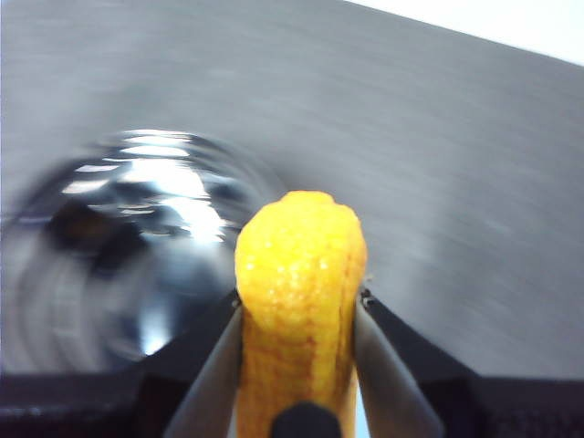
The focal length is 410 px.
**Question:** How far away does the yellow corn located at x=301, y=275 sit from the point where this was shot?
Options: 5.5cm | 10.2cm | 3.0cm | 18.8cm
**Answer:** 10.2cm

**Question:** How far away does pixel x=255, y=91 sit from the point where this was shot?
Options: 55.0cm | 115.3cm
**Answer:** 55.0cm

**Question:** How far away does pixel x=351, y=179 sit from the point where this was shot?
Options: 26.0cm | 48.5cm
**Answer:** 48.5cm

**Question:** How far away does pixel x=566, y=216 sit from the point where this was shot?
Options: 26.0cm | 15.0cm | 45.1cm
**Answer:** 45.1cm

